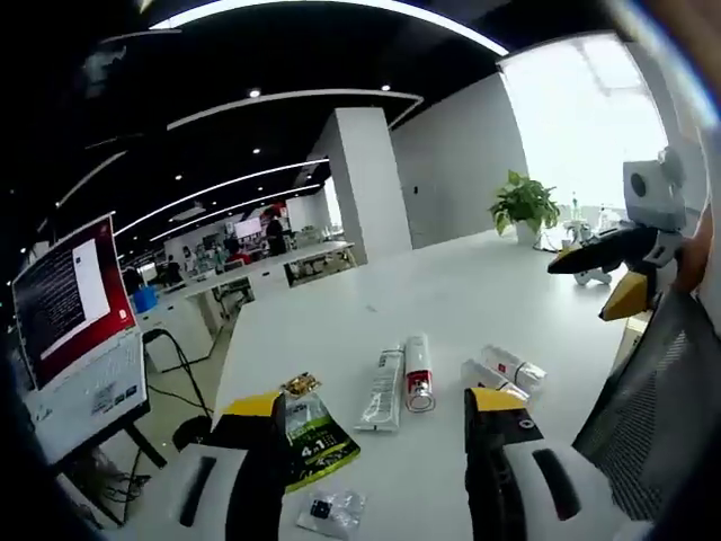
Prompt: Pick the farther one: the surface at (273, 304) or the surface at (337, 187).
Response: surface at (337, 187)

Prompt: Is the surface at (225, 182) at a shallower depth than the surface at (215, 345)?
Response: no

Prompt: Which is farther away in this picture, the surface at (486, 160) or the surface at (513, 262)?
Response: surface at (486, 160)

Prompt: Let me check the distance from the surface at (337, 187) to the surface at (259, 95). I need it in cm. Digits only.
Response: 164

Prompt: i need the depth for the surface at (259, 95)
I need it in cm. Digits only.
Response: 171

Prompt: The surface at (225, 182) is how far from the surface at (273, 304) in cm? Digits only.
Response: 468

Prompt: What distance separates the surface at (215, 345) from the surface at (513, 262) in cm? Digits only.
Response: 307

